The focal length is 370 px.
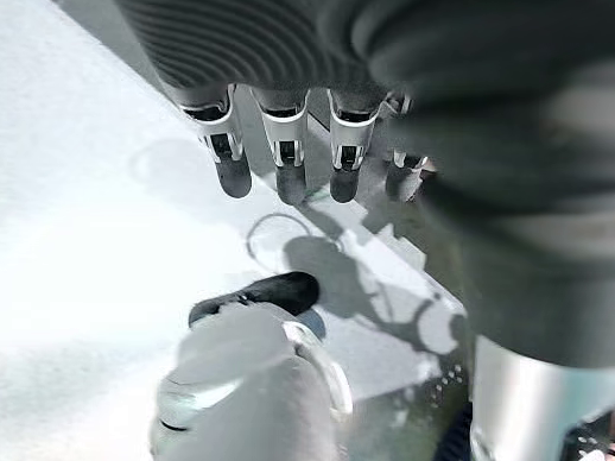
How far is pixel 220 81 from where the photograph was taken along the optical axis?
0.292 feet

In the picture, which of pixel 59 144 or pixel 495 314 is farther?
pixel 59 144

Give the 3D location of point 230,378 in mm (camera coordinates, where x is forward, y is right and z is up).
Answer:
(196, -42, -81)

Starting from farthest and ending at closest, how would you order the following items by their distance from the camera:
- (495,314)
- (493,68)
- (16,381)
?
(16,381) → (495,314) → (493,68)

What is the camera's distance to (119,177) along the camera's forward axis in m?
0.55

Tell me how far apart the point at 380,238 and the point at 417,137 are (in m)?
0.55

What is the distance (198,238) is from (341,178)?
426mm

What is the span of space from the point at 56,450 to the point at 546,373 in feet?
2.06

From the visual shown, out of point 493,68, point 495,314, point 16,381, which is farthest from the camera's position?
point 16,381

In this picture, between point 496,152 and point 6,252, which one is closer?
point 496,152

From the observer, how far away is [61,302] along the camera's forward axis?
1.689 feet

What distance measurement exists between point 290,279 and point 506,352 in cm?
48.8

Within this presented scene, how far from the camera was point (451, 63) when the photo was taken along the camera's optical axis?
57 millimetres

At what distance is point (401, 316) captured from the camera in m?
0.60

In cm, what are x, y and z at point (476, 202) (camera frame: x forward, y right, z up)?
(6.6, 3.0, 0.5)

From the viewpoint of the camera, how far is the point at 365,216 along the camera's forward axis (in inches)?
23.88

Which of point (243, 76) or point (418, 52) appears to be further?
point (243, 76)

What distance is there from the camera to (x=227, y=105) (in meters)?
0.12

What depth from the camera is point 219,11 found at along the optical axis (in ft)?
0.22

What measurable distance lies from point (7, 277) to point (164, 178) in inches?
9.54

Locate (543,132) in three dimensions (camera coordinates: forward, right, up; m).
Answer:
(0.053, 0.032, 0.013)

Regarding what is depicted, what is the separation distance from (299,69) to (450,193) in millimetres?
38

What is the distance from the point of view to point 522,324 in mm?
73
